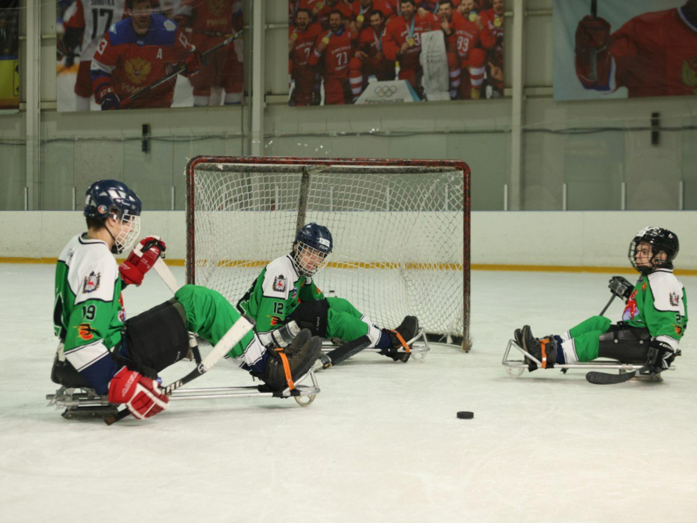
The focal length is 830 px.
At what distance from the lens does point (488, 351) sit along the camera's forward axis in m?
4.47

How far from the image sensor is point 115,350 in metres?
2.66

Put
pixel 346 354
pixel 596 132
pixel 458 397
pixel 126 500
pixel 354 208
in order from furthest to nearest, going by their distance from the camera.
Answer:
pixel 596 132, pixel 354 208, pixel 346 354, pixel 458 397, pixel 126 500

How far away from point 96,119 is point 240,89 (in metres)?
2.66

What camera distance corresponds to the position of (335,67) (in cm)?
1256

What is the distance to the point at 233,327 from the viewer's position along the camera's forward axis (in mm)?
2712

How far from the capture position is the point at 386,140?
11062 millimetres

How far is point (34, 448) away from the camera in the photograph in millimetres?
2422

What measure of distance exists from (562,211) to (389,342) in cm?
657

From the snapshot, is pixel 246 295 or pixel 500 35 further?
pixel 500 35

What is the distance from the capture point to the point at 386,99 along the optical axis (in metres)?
12.3

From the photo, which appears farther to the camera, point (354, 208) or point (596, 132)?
point (596, 132)

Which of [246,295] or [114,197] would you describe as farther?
[246,295]

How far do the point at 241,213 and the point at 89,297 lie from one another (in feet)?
17.7

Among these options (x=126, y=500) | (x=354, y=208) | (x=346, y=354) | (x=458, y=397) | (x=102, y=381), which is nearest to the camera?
(x=126, y=500)

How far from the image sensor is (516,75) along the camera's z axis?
11892 millimetres

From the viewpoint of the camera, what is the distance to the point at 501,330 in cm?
523

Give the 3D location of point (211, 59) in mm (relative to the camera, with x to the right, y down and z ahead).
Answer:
(-2132, -3152, 12934)

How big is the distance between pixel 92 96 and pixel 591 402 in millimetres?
11974

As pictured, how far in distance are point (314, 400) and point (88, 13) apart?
11926 mm

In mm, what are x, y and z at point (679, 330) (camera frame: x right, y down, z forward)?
(1364, 285, 3446)

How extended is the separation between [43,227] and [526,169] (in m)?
6.54

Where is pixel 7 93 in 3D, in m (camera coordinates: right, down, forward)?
(-5.72, -2.81, 13.86)
